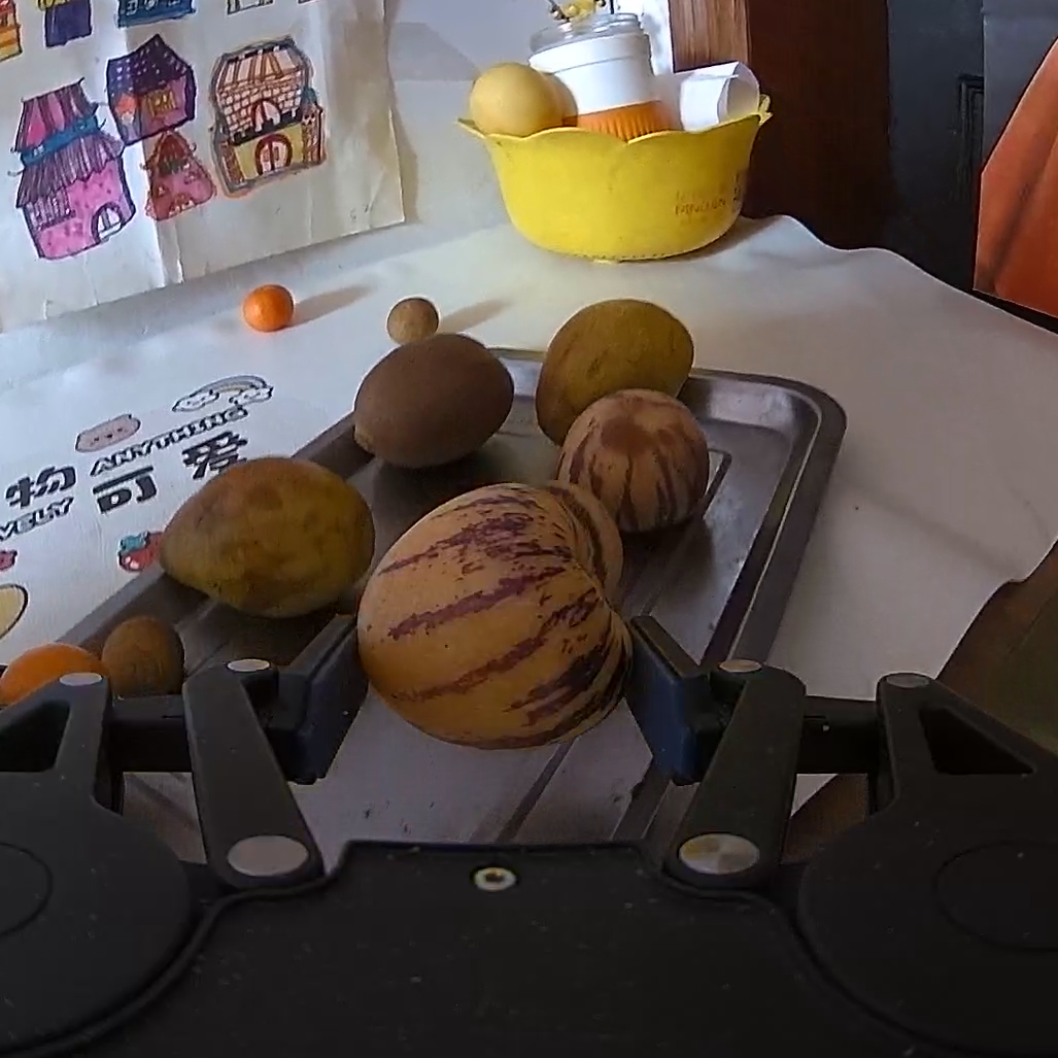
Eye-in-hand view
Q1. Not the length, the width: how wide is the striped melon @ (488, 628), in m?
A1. 0.043 meters

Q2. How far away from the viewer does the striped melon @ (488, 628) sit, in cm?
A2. 11.9 centimeters

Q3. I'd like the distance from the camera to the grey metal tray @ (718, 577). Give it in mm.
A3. 234 millimeters

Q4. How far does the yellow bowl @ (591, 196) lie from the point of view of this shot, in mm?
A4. 453 millimeters

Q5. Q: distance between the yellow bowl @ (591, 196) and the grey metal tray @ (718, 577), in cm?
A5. 29.3 centimeters

